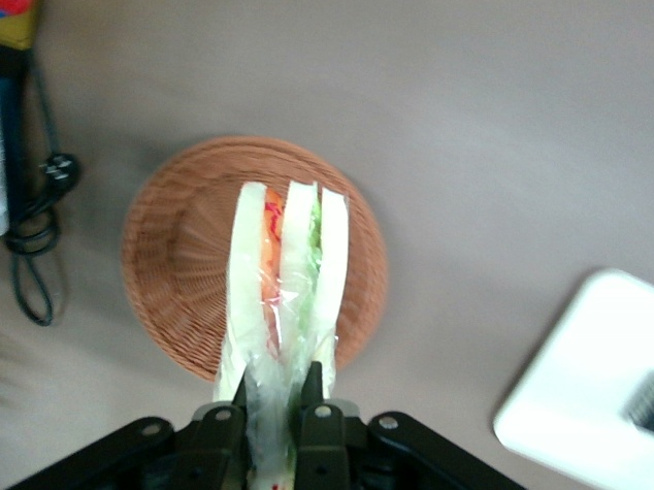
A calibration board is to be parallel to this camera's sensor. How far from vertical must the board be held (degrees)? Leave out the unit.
76
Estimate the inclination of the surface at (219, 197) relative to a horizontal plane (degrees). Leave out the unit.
9
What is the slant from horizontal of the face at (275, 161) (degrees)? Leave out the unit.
59
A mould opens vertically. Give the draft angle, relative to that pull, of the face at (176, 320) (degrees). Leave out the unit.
37
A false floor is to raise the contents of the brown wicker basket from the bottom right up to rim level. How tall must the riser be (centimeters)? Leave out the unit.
5.0
